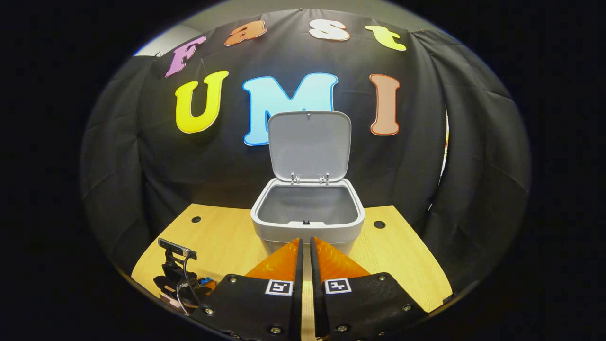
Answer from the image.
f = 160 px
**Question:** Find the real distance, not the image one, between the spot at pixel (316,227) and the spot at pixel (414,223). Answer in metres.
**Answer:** The distance is about 0.79 meters.

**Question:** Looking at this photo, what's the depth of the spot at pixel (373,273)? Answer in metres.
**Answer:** Close to 0.33 meters.

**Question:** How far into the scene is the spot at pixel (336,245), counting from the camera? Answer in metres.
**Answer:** About 0.23 meters from the camera.

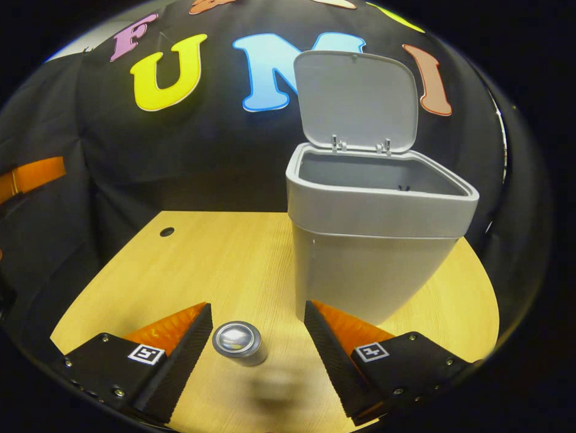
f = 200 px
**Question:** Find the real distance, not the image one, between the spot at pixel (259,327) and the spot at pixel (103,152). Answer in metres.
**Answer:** The distance is about 0.89 meters.

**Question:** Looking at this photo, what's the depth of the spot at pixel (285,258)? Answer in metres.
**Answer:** Close to 0.44 meters.

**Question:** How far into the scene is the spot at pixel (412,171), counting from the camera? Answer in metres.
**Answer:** About 0.27 meters from the camera.

